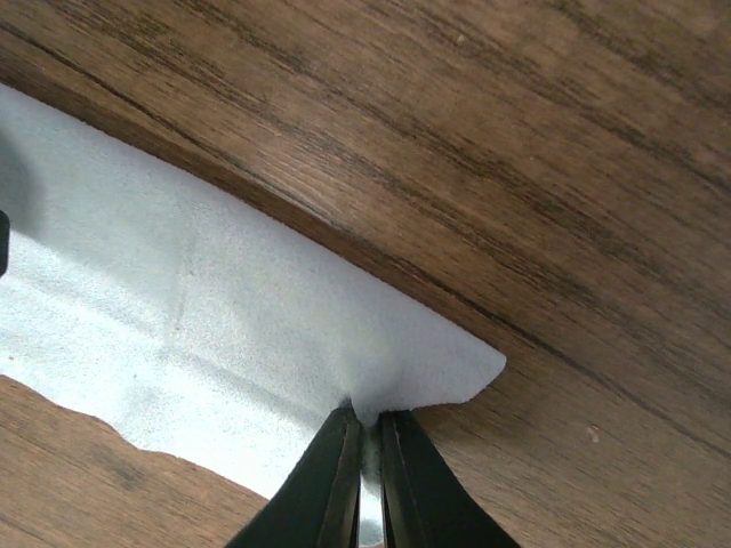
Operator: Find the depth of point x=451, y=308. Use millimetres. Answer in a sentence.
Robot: Seen from the camera, point x=451, y=308 lies at a depth of 84mm.
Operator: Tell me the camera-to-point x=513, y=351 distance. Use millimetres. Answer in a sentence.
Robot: In camera coordinates, point x=513, y=351 has a depth of 85mm.
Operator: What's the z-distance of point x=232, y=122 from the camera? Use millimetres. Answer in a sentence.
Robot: The distance from the camera to point x=232, y=122 is 77mm.
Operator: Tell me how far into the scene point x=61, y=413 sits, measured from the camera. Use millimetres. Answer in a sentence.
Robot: The distance from the camera to point x=61, y=413 is 113mm.
